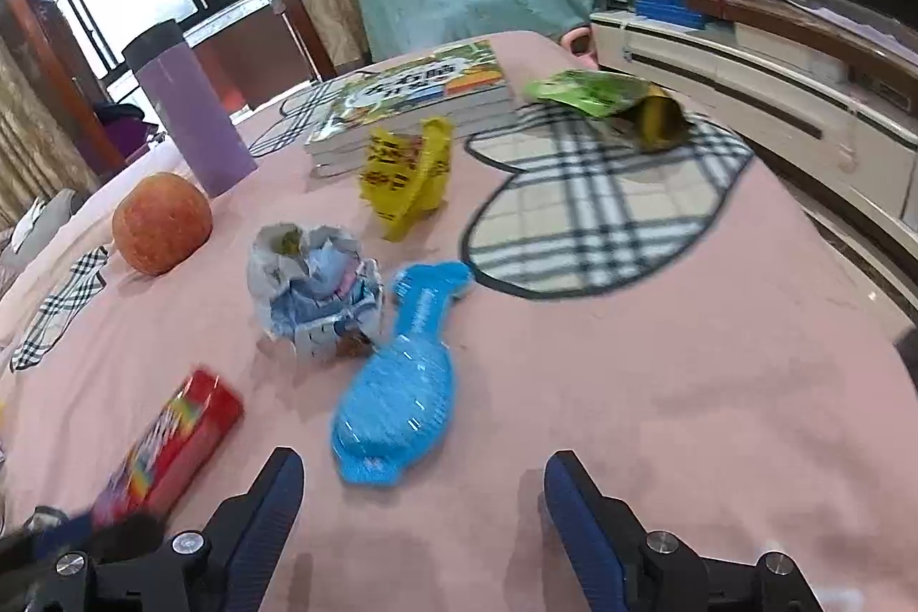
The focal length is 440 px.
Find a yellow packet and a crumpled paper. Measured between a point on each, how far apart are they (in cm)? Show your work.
Yellow packet: at (409, 172), depth: about 20.7 cm
Crumpled paper: at (313, 293), depth: about 16.9 cm
Gap across the image: about 7.5 cm
Depth gap = 20.7 - 16.9 = 3.8 cm
Straight-line distance = sqrt(gap across the image^2 + depth gap^2) = sqrt(7.5^2 + 3.8^2) = 8.4 cm
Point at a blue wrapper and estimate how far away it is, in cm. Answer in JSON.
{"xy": [398, 400], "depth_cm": 14.6}
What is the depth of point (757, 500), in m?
0.094
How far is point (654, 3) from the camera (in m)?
0.909
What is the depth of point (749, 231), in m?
0.152
